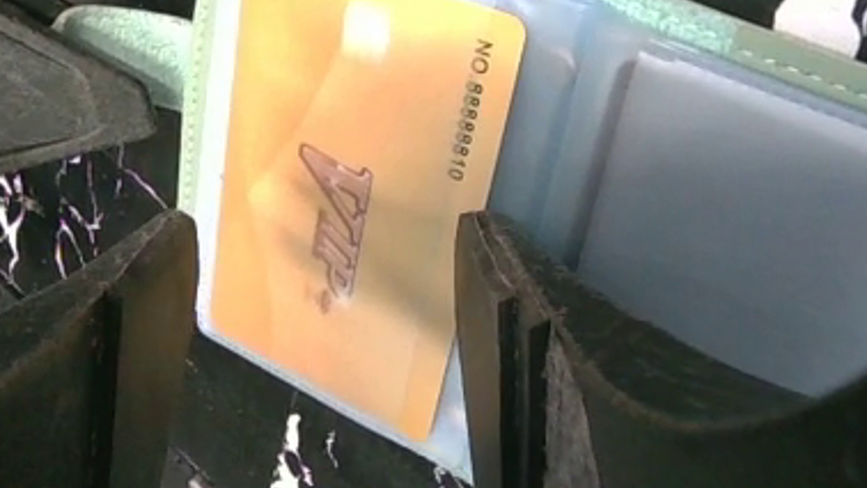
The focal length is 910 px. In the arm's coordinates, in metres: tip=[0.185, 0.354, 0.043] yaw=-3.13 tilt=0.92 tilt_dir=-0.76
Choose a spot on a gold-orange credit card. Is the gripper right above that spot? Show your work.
Gold-orange credit card: at (375, 81)
Where the gripper would land: (382, 203)
Offset right in the image ≈ -0.002 m
Offset up in the image ≈ 0.022 m
Image right, in the arm's axes = (cos(yaw), sin(yaw)) = (cos(-3.13), sin(-3.13)) = (-1.000, -0.012)
Image up, in the arm's axes = (-sin(yaw), cos(yaw)) = (0.012, -1.000)
Move = offset right * image right + offset up * image up = -0.002 * (-1.000, -0.012) + 0.022 * (0.012, -1.000) = (0.002, -0.022) m
New position = tip + move = (0.185, 0.354) + (0.002, -0.022) = (0.187, 0.332) m
Length of the move = sqrt(0.002^2 + (-0.022)^2) = 0.022 m
Lined up (within 0.02 m)? 0.022 >= 0.02, so no
